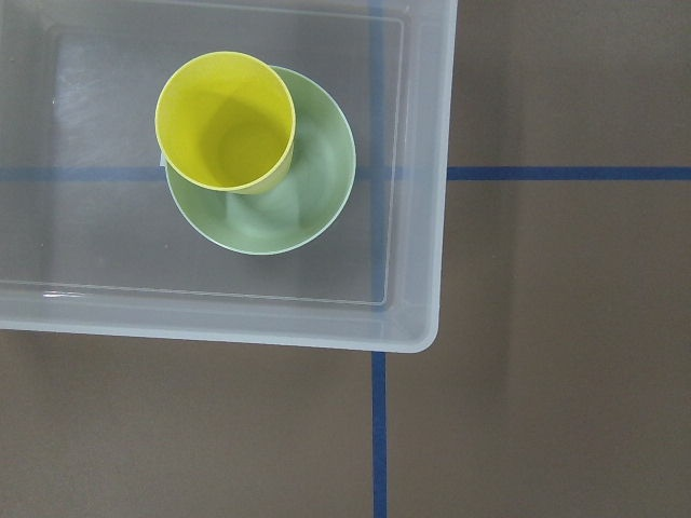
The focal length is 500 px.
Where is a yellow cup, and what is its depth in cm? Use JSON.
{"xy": [224, 110], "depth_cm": 33.1}
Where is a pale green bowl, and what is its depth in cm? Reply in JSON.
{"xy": [274, 221], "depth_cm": 36.0}
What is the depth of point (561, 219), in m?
0.371
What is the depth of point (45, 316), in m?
0.282
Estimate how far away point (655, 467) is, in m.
0.373
